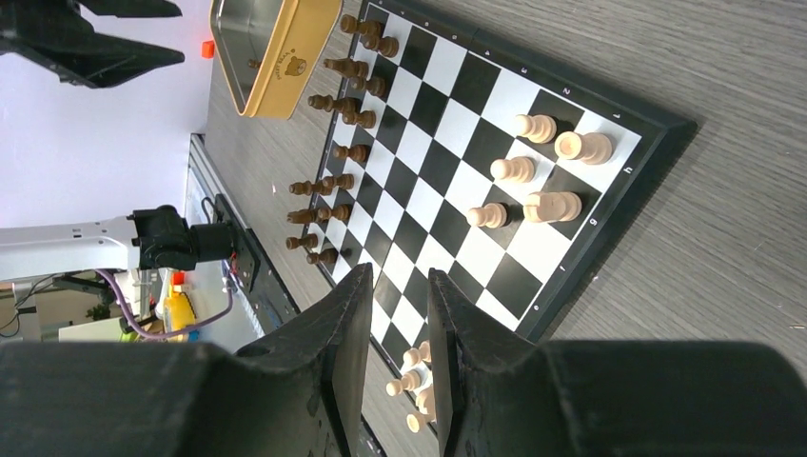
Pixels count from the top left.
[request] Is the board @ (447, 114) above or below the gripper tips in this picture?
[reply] above
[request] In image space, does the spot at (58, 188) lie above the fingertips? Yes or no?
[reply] yes
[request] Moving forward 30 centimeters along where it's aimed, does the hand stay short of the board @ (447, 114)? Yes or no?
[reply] no
